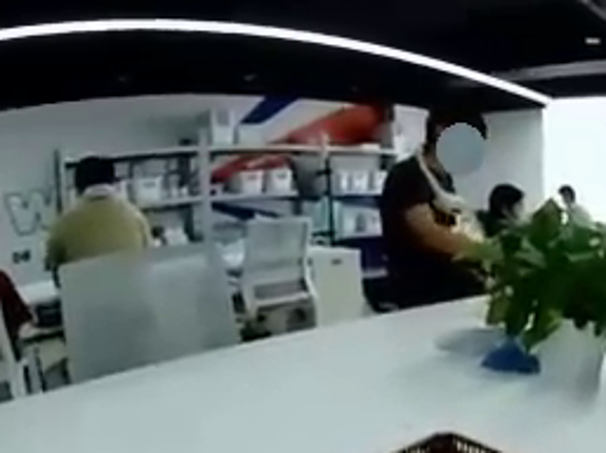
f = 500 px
Say how far the spot at (211,178) is from the spot at (109,369). (in m) Format: JSON
Answer: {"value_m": 3.5}
please estimate depth for the spot at (211,178)
(in m) Format: JSON
Answer: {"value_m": 4.6}
Check which of the spot at (274,48) and the spot at (409,126) is farther from the camera. Format: JSON
Answer: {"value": "spot at (409,126)"}
Estimate the true distance between the spot at (300,24) and the spot at (145,340). (in m) Format: JSON
Answer: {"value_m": 3.3}
